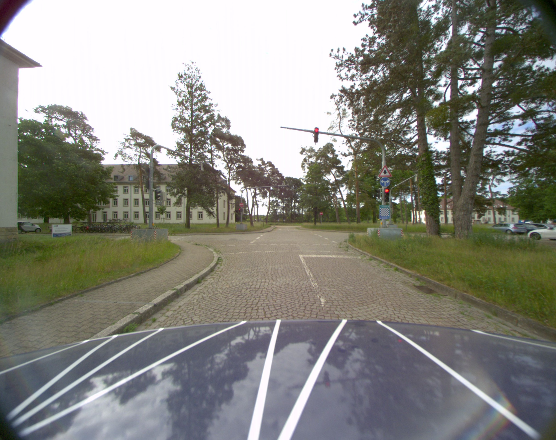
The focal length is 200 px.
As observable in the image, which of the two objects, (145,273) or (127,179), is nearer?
(145,273)

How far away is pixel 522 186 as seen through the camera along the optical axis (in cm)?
7239

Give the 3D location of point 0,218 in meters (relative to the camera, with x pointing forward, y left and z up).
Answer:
(11.86, 16.93, 0.21)

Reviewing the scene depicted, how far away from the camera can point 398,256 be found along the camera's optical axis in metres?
7.67

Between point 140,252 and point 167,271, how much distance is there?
1.25 m

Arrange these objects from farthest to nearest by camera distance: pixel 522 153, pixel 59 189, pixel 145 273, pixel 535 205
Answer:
pixel 535 205 > pixel 59 189 > pixel 522 153 > pixel 145 273

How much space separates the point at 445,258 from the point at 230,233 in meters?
22.2

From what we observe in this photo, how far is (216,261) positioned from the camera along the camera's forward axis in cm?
827

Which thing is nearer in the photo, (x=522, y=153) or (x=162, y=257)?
(x=162, y=257)

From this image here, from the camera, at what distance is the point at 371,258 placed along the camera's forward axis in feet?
28.2

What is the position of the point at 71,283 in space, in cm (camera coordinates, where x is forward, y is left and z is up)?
(428, 455, -134)

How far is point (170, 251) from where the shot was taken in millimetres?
9549

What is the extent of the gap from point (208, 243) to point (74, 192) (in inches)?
846

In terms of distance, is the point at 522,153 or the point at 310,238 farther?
the point at 310,238

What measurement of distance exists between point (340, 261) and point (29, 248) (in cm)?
1770

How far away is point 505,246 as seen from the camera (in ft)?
26.7

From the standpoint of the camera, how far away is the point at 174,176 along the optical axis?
2839cm

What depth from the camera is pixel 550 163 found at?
36.3ft

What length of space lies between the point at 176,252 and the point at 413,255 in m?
10.6

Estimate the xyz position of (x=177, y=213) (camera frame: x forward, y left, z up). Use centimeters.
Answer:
(5290, 2764, 243)

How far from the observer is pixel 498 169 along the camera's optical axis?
14.0 m

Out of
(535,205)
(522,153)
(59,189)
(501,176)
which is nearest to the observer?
(522,153)

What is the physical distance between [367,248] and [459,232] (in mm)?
5917
